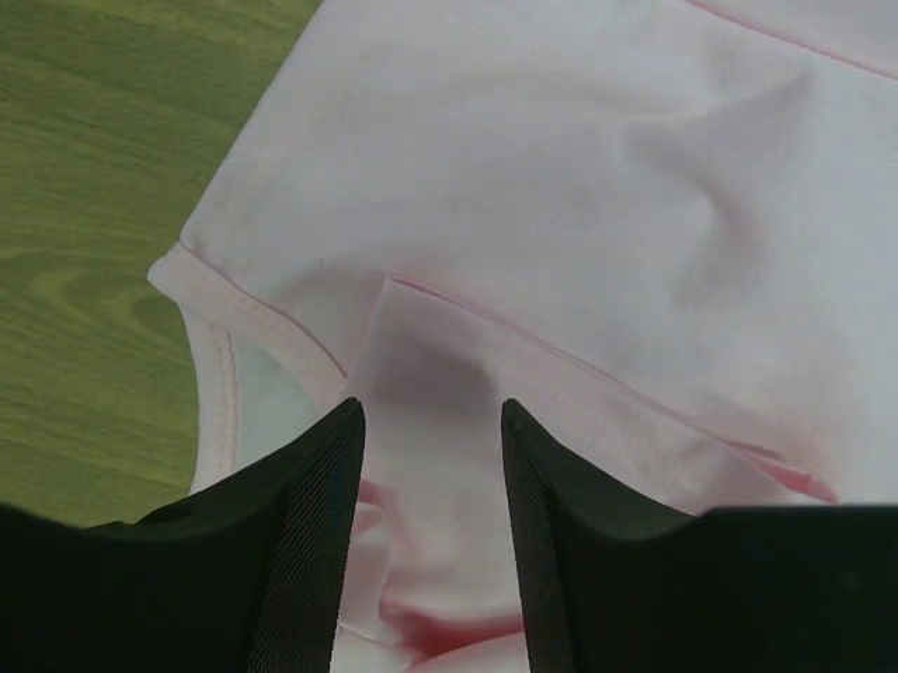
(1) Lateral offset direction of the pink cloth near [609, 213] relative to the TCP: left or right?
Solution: right
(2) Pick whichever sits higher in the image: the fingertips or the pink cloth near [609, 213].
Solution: the pink cloth near [609, 213]
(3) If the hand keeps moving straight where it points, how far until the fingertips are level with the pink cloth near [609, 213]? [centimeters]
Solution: 4.5
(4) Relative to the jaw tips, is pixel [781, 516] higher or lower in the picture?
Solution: lower
